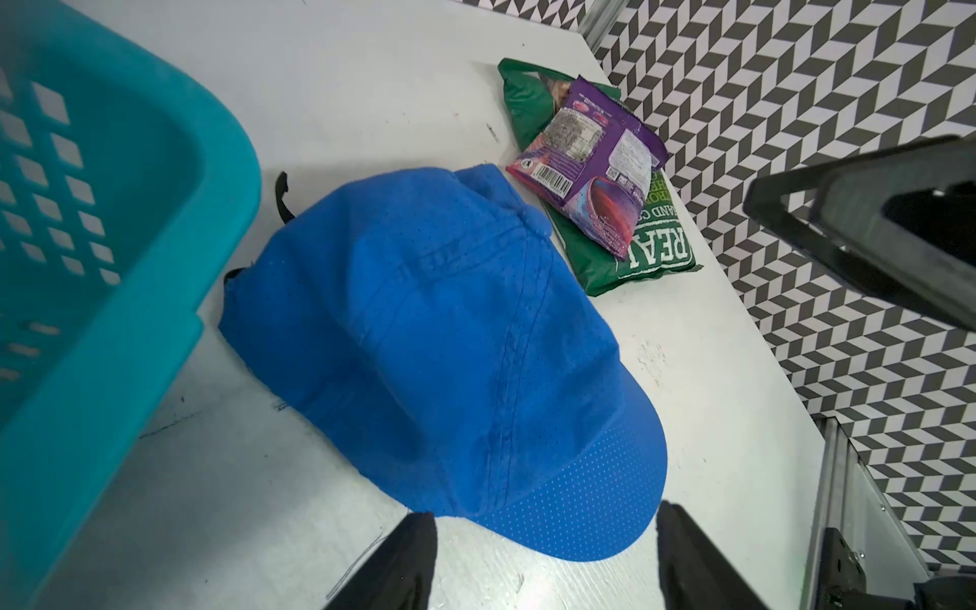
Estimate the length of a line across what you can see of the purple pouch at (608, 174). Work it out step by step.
Actual size ≈ 12.1 cm
Edges: (547, 126), (644, 202)
Size in the image = sqrt((644 - 547)^2 + (202 - 126)^2) = 123 px
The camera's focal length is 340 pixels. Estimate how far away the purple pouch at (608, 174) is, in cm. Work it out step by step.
Distance from the camera = focal length * actual size / size in the image = 340 * 12.1 / 123 = 33.4 cm
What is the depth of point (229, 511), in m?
0.15
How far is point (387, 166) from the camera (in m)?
0.27
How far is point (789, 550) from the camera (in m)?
0.38
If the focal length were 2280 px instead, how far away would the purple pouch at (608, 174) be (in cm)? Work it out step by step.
Distance from the camera = focal length * actual size / size in the image = 2280 * 12.1 / 123 = 224.3 cm
